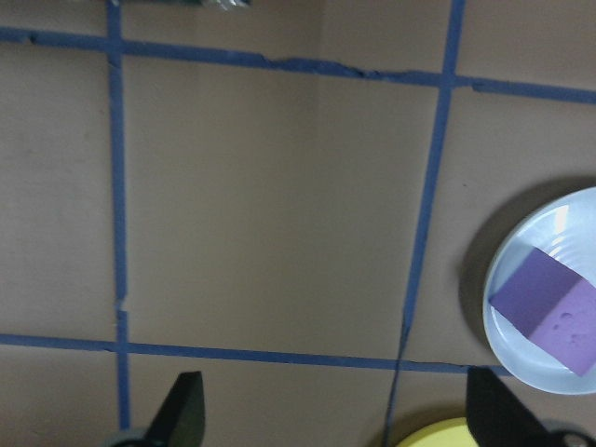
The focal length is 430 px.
Prompt: Is the pale blue plate at column 521, row 364 or is the purple block at column 548, row 308 the farther one from the camera?
A: the pale blue plate B: the purple block
Response: A: the pale blue plate

Prompt: Check if pixel column 386, row 395 is closer to camera than pixel column 513, row 40.
A: No B: Yes
Response: A: No

Prompt: Distance of pixel column 247, row 247 from the lens?
A: 365 mm B: 113 mm C: 167 mm D: 247 mm
Response: A: 365 mm

Prompt: i need the depth for pixel column 259, row 260
A: 368 mm B: 647 mm C: 209 mm
Response: A: 368 mm

